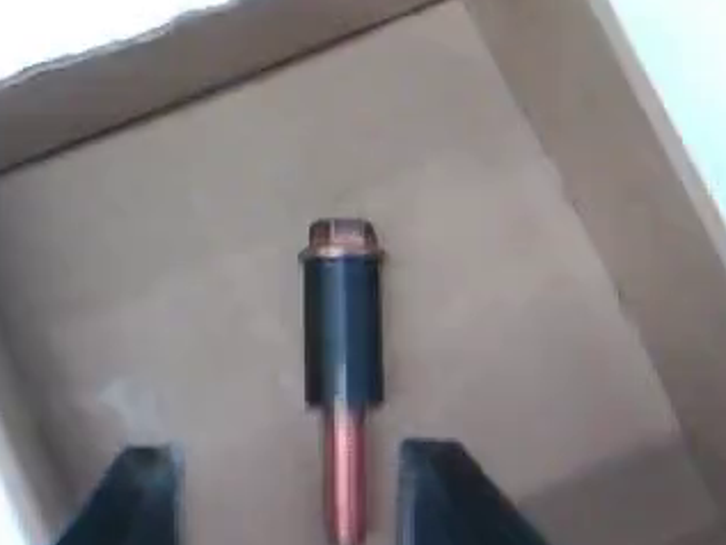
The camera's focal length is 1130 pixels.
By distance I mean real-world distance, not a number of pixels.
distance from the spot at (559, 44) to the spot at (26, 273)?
Around 5.3 inches.
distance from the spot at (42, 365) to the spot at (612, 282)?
Around 5.5 inches.
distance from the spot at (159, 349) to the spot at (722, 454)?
Around 5.2 inches.
